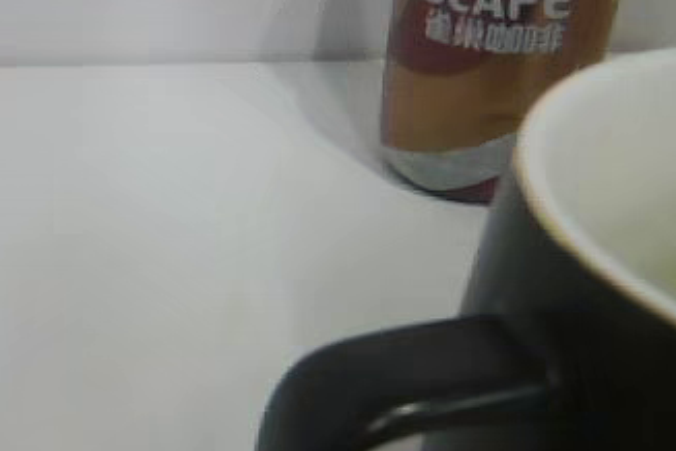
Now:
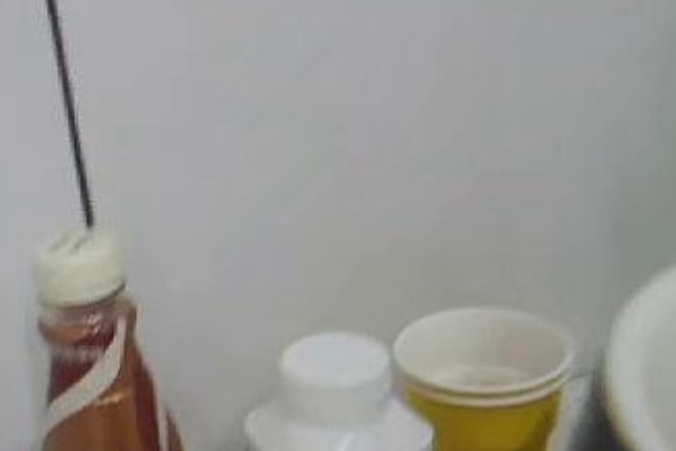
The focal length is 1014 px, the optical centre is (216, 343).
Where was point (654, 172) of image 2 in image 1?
out of view
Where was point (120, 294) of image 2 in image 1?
out of view
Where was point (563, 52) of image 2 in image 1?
out of view
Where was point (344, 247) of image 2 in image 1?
out of view
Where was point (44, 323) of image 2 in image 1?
out of view
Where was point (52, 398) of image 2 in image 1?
out of view
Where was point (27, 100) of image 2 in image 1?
out of view
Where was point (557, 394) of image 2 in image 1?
out of view
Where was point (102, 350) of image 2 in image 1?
out of view
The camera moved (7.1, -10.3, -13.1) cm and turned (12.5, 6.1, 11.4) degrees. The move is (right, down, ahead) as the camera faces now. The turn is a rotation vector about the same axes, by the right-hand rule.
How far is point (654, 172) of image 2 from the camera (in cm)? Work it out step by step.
Match in image 1: out of view, so can't triangulate
Estimated depth ≈ 53.1 cm
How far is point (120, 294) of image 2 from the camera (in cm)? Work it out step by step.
Match in image 1: out of view, so can't triangulate
Estimated depth ≈ 37.4 cm
